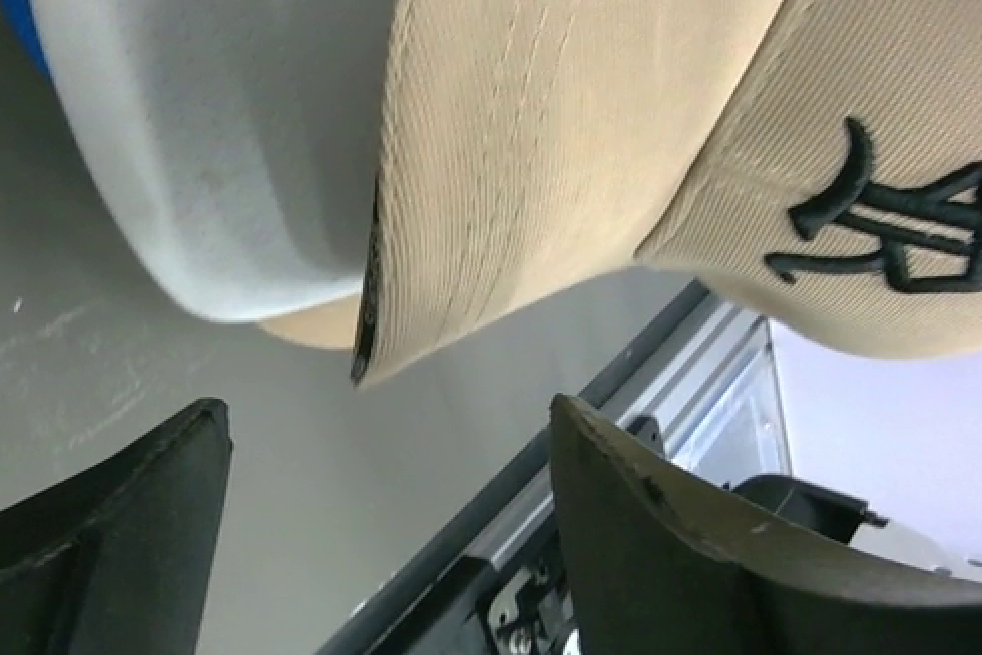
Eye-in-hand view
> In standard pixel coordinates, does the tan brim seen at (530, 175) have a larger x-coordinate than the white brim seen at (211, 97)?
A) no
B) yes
B) yes
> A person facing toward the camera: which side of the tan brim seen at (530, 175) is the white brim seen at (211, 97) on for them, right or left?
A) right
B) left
A) right
